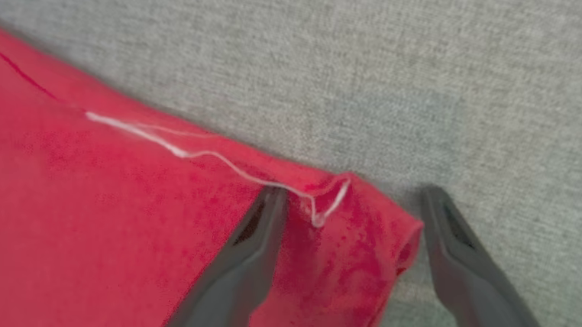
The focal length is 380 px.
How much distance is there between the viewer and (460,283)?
73 mm

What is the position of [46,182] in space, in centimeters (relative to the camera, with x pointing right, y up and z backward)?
(-7.4, -0.6, -12.2)

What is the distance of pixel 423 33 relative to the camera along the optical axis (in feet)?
0.285

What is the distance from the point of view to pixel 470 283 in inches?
2.77

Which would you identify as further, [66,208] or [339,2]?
[66,208]

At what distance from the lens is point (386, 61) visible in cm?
9.0

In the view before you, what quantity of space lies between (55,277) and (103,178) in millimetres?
40

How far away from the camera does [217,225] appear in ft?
0.359

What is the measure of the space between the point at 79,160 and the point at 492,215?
4.59 inches

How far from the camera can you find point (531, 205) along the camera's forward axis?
0.283 ft

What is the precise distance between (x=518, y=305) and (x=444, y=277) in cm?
1.6

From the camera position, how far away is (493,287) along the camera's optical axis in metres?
0.068

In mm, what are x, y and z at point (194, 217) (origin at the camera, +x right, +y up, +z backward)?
(-27, -15, -111)

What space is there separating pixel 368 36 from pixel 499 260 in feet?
0.216

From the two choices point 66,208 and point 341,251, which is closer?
point 341,251

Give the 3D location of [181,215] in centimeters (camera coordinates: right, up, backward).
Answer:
(-3.1, -1.5, -11.2)

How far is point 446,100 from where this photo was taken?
3.44 inches

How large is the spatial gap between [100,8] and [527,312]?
0.127m

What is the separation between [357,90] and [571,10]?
53 mm

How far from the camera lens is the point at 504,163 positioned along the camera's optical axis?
8.6 cm

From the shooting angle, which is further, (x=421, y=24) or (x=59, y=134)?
(x=59, y=134)
